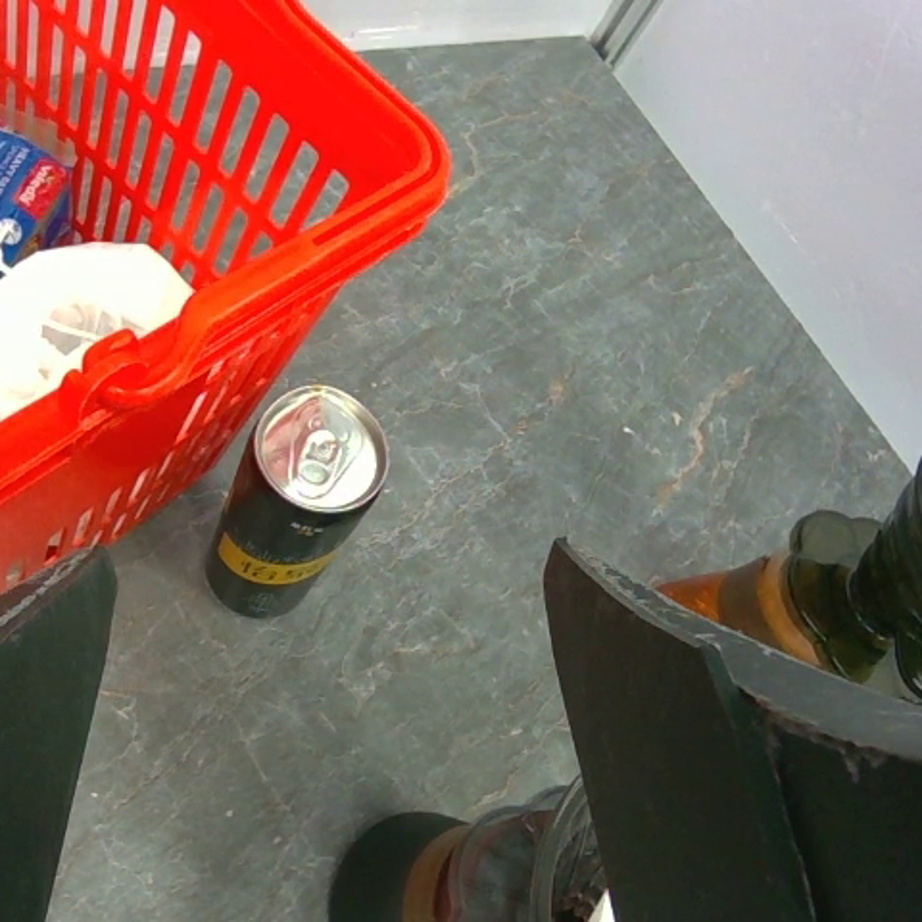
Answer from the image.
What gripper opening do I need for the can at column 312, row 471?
Somewhere near 5.2 cm.
